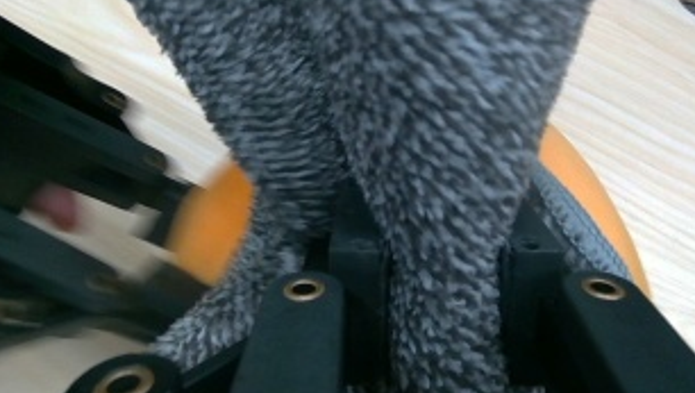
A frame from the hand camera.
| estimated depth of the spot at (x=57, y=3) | 10.9 inches |
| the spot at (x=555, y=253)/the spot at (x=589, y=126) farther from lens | The spot at (x=589, y=126) |
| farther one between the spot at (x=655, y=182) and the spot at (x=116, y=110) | The spot at (x=655, y=182) |
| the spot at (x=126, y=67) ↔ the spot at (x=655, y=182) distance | 11.1 inches |
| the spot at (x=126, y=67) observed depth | 10.2 inches |
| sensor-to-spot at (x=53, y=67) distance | 5.4 inches |
